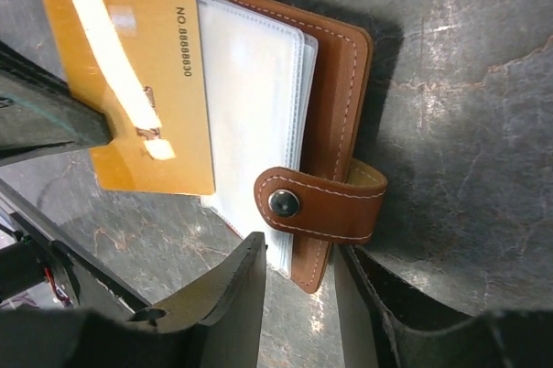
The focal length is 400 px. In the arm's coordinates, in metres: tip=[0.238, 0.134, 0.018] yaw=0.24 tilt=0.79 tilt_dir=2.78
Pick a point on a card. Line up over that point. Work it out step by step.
Card: at (126, 34)
Going straight down, the gripper lands at: (300, 239)
Offset right in the picture: about -0.064 m
Offset up in the picture: about 0.070 m
Picture right, in the arm's axes = (cos(yaw), sin(yaw)) = (cos(0.24), sin(0.24)) = (0.971, 0.238)
Picture up, in the arm's axes = (-sin(yaw), cos(yaw)) = (-0.238, 0.971)
Move = offset right * picture right + offset up * picture up = -0.064 * (0.971, 0.238) + 0.070 * (-0.238, 0.971) = (-0.079, 0.053) m
New position = tip + move = (0.238, 0.134) + (-0.079, 0.053) = (0.159, 0.187) m
Distance to move = sqrt((-0.079)^2 + 0.053^2) = 0.095 m
Lined up already (within 0.02 m)? 0.095 >= 0.02, so no
